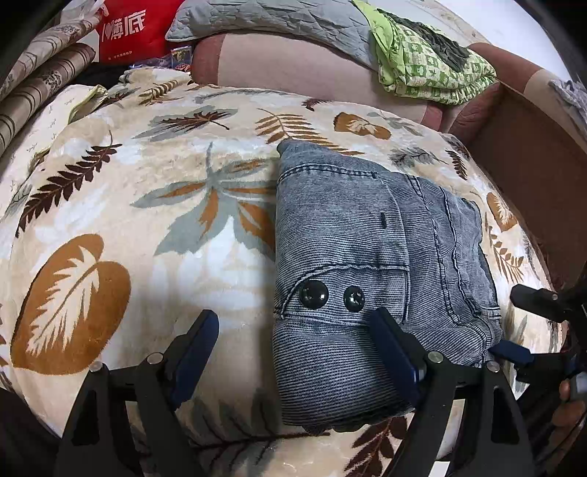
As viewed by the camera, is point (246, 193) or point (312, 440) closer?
point (312, 440)

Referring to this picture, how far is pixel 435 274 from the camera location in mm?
124

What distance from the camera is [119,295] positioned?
0.392ft

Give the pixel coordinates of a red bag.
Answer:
[128, 29]

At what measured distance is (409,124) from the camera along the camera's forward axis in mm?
492

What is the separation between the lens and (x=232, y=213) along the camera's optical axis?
0.604 ft

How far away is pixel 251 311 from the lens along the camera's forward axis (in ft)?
0.453

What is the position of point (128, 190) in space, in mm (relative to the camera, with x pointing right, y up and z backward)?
(-165, 62, -176)

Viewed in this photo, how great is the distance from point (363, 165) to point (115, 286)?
0.207 meters

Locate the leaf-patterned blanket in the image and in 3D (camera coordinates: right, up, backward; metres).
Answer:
(147, 220), at (-0.123, 0.027, -0.161)

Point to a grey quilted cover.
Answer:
(275, 18)

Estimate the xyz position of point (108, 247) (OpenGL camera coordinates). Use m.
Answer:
(-0.149, 0.004, -0.138)

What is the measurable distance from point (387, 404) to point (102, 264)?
205 mm

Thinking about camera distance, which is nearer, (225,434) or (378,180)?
(225,434)

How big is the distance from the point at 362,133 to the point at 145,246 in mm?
381

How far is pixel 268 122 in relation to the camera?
12.21 inches

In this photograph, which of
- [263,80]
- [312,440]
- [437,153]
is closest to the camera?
[312,440]

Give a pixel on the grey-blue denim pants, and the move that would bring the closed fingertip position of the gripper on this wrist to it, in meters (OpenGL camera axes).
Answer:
(367, 256), offset (0.042, 0.032, 0.009)

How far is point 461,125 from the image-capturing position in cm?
52.1

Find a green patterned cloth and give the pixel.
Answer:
(433, 62)

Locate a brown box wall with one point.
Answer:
[531,165]

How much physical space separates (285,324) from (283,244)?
4.6cm

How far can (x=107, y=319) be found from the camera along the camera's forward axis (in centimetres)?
10.7
